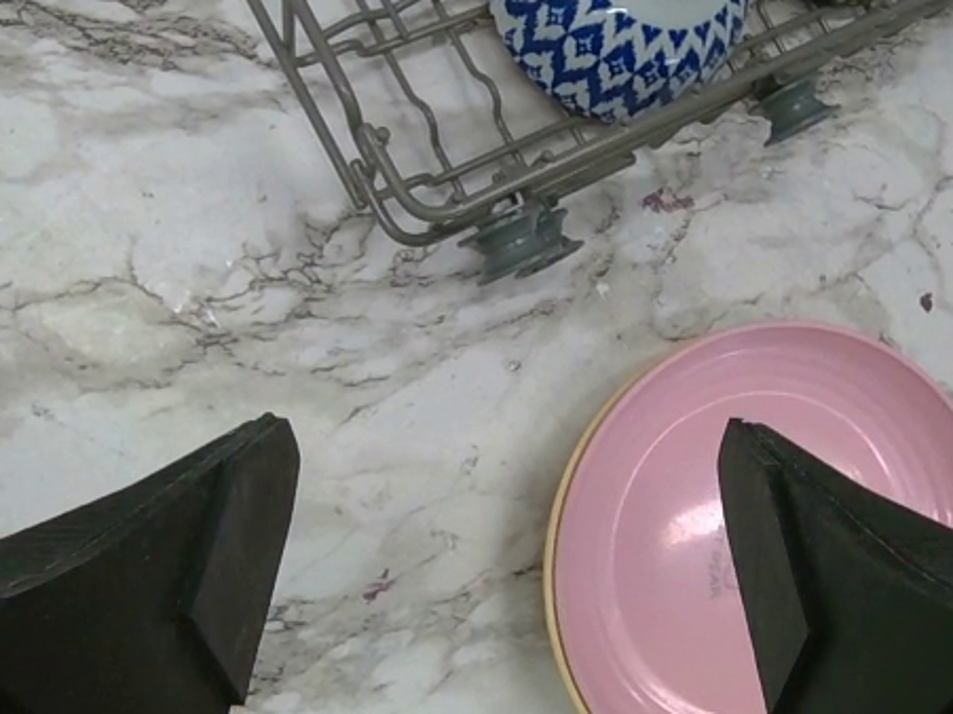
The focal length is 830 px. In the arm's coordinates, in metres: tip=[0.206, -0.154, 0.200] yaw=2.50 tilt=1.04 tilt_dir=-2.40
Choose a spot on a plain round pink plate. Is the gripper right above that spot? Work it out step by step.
Plain round pink plate: pixel (643, 590)
Going straight down, the gripper lands at: (388, 446)
Error right in the image ≈ 0.103 m
Error up in the image ≈ -0.060 m
Image right, in the arm's axes = (cos(yaw), sin(yaw)) = (cos(2.50), sin(2.50)) = (-0.801, 0.598)
Image up, in the arm's axes = (-sin(yaw), cos(yaw)) = (-0.598, -0.801)
Move = error right · image right + error up · image up = 0.103 · (-0.801, 0.598) + (-0.060) · (-0.598, -0.801) = (-0.047, 0.110) m
New position = tip + move = (0.206, -0.154) + (-0.047, 0.110) = (0.159, -0.044) m
Distance to move = √((-0.047)² + 0.110²) = 0.120 m
Lined up (within 0.02 m)? 0.120 ≥ 0.02, so no
